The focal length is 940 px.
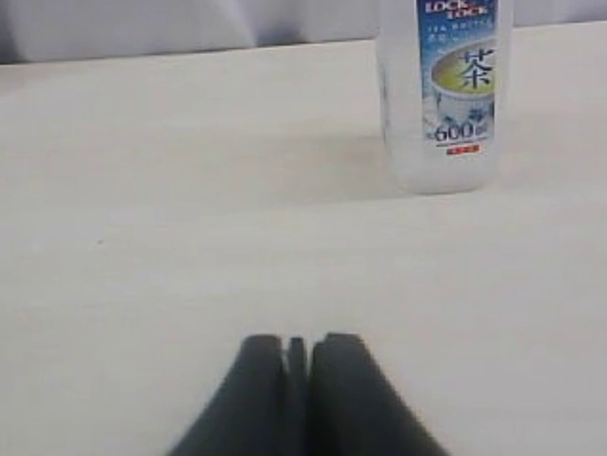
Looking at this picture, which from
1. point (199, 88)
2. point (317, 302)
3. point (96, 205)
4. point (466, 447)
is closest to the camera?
point (466, 447)

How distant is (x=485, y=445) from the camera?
14.04 inches

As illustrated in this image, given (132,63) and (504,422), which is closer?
(504,422)

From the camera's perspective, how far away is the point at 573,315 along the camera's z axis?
1.350ft

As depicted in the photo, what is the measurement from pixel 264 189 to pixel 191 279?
0.083 m

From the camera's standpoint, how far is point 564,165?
0.515 meters

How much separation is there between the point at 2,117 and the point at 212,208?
0.197m

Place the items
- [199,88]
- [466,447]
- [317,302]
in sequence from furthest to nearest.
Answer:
[199,88]
[317,302]
[466,447]

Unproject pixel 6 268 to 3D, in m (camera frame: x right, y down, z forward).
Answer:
(-0.149, 0.020, 0.478)

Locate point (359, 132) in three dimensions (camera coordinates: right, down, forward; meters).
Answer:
(0.034, -0.058, 0.564)

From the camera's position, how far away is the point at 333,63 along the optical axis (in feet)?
2.114

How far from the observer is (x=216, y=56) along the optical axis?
0.672 metres

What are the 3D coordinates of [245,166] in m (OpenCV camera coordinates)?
(-0.034, -0.035, 0.541)

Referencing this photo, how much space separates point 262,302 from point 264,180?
109 millimetres

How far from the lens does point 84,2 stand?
2.158 ft

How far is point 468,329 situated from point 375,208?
10.5 centimetres

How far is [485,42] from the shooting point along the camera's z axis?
449 millimetres

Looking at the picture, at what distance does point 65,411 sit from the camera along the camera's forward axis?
390mm

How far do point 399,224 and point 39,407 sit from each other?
0.196 meters

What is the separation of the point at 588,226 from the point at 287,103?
0.717ft

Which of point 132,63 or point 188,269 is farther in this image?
point 132,63

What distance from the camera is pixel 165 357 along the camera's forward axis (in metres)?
0.412

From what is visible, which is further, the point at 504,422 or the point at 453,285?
the point at 453,285
